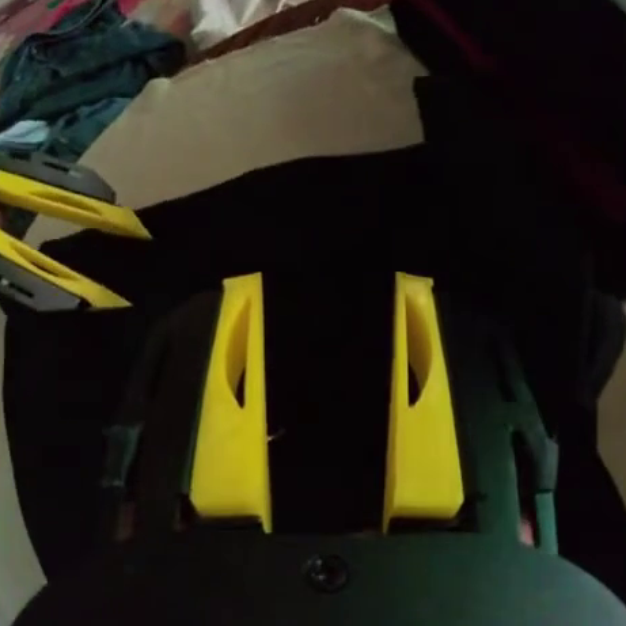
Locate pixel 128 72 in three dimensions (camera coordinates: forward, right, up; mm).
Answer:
(597, -364, 458)

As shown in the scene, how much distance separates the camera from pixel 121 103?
544mm

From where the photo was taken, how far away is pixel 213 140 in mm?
430

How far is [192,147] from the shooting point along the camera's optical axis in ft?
1.425

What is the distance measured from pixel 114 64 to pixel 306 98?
1.580 feet

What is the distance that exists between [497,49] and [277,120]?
25.9 cm

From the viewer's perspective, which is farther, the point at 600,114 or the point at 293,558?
the point at 600,114

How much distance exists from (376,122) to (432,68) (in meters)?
0.109

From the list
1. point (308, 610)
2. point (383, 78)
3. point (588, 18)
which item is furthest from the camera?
point (383, 78)

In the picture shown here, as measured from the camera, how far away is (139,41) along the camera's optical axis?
2.013 feet

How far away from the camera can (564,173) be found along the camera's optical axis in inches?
10.57

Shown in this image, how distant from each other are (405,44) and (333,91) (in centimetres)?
12.9

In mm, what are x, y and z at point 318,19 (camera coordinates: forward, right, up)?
(473, 5, 444)

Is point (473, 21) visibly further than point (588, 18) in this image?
Yes

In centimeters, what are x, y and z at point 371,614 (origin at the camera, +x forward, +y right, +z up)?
(4.3, 0.8, -4.2)

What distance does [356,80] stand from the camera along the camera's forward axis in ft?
1.354

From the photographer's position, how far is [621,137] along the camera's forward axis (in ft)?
0.669

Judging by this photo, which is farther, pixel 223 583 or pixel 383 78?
pixel 383 78

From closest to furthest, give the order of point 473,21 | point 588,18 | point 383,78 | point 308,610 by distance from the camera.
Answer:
point 308,610, point 588,18, point 473,21, point 383,78

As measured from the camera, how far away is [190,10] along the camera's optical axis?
643 millimetres

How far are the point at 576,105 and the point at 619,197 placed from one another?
0.267ft

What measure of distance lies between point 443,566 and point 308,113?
0.456 metres

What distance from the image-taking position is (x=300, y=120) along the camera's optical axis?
1.346ft
